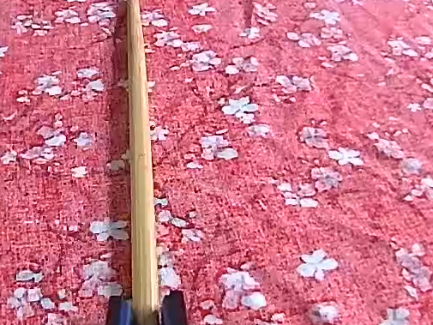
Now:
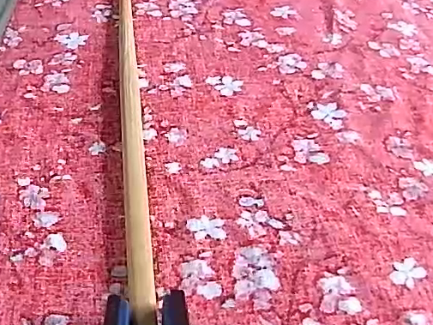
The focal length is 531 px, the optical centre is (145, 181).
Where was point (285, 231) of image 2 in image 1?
[187, 228]
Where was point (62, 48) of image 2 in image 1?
out of view
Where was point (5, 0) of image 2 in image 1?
out of view
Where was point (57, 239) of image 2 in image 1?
out of view
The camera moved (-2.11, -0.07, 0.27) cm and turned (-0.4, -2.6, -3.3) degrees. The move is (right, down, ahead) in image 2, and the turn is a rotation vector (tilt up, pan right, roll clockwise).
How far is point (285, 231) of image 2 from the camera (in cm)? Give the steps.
Same point in image 1: (187, 228)
Lens distortion: small
Without the rotation = (187, 228) rotated by (0.4, 2.6, 3.3) degrees = (209, 228)
Parallax in x = 209 - 285 = -76 px
Pixels from centre = 209 - 145 = 64 px
Depth = (focal length * move right - pixels from centre * move ahead) / parallax = (531 * (-2.11) - 64 * 0.27) / (-76) = (-1120.41 - 17.28) / (-76) = -1137.69 / (-76) = 15.0 cm
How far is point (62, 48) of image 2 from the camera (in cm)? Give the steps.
Same point in image 1: out of view, so can't triangulate
Estimated depth: about 20.5 cm
